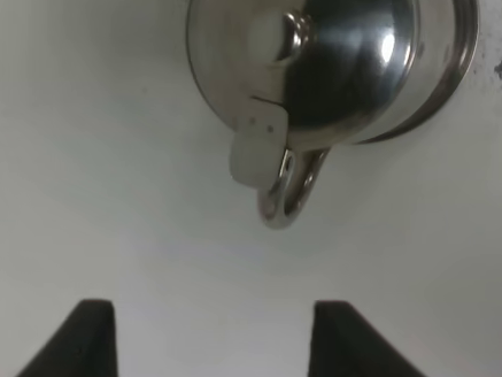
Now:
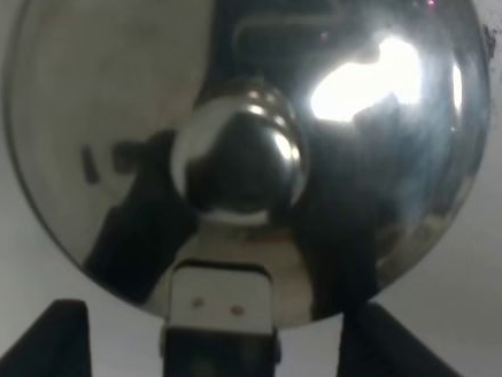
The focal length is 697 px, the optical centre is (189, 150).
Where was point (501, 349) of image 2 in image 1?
[496, 287]
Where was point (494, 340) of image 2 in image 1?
[491, 278]
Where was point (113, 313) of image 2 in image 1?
[227, 190]
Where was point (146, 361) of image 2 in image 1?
[241, 231]
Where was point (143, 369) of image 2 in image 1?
[237, 237]
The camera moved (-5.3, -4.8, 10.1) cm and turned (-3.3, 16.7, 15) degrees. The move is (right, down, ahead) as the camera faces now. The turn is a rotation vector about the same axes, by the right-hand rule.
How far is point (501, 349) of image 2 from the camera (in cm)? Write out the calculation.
Match in image 1: (496, 287)
Lens distortion: small
With the camera's turn undone = (496, 287) rotated by (3.3, -16.7, -15) degrees = (293, 185)
Shift in x = 293 - 501 = -208 px
Pixels from centre = 293 - 189 = 104 px
Depth = (focal length · move right - pixels from centre · move ahead) / shift = (697 · (-5.3) - 104 · 10.1) / (-208) = (-3694.1 - 1050.4) / (-208) = -4744.5 / (-208) = 22.8 cm
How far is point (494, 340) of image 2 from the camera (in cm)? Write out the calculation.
Match in image 1: (491, 278)
Lens distortion: small
With the camera's turn undone = (491, 278) rotated by (3.3, -16.7, -15) degrees = (287, 178)
Shift in x = 287 - 494 = -207 px
Pixels from centre = 287 - 189 = 98 px
Depth = (focal length · move right - pixels from centre · move ahead) / shift = (697 · (-5.3) - 98 · 10.1) / (-207) = (-3694.1 - 989.8) / (-207) = -4683.9 / (-207) = 22.6 cm
